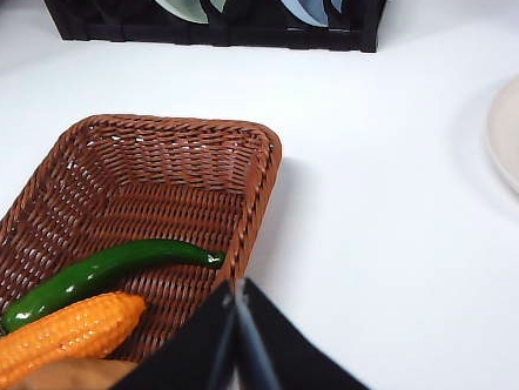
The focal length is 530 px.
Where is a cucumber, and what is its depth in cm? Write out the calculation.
Position in the image: (105, 274)
Opposite edges: (8, 305), (198, 247)
Apparent size = √((198 - 8)² + (305 - 247)²) = 199 px
Physical size ≈ 13.6 cm
Distance from the camera = focal length · physical size / apparent size = 530 · 13.6 / 199 = 36.2 cm
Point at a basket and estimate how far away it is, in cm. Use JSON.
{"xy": [147, 162], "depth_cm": 46.1}
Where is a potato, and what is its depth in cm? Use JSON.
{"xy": [69, 380], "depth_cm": 28.5}
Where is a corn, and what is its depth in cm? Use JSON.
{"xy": [41, 349], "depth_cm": 32.3}
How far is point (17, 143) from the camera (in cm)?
56.0
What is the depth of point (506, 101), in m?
0.45
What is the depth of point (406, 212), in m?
0.42
